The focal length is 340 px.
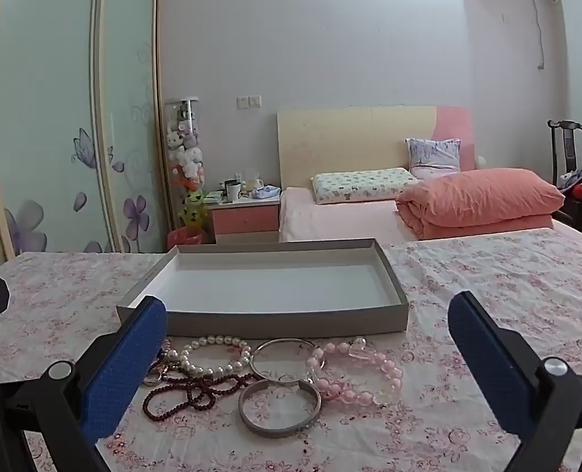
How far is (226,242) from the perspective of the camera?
7.229 feet

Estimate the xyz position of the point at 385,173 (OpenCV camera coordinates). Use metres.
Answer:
(0.631, -0.415, 2.180)

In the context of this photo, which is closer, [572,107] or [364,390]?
[364,390]

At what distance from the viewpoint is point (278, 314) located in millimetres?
332

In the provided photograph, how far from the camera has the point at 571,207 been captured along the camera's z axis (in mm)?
1735

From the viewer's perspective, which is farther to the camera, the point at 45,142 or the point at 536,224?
the point at 536,224

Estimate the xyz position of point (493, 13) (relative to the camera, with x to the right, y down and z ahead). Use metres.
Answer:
(1.682, -1.808, 1.981)

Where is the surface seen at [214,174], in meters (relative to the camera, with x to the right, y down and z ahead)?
(-0.564, -0.442, 2.422)

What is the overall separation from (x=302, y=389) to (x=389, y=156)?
7.389 ft

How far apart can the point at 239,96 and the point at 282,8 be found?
2.416 ft

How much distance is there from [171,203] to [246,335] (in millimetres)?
2317

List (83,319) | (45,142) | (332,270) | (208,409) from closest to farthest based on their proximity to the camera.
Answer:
(208,409) < (83,319) < (332,270) < (45,142)

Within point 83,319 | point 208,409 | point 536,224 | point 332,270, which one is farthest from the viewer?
point 536,224

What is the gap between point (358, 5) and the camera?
2025 millimetres

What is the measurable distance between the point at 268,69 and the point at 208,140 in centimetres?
67.3

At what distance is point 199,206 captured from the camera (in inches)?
87.99

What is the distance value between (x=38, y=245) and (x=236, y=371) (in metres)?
1.204

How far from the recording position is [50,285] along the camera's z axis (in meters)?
0.470

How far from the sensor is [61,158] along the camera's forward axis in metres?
1.216

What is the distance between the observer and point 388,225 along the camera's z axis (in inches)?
61.47

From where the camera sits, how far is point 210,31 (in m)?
2.090

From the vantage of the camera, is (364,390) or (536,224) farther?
(536,224)

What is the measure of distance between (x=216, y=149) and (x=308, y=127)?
680mm
